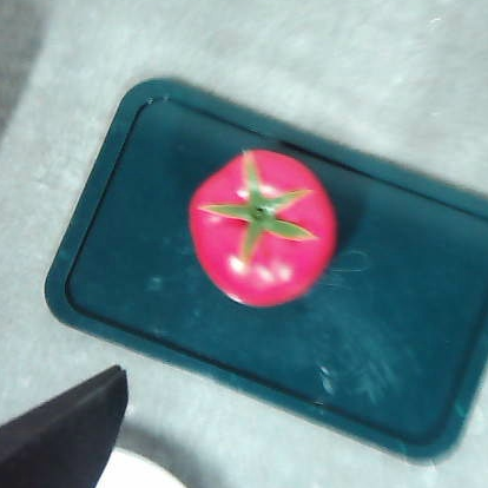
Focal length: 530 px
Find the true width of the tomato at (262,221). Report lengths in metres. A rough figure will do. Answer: 0.07 metres
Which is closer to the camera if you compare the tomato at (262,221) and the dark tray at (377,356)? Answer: the tomato
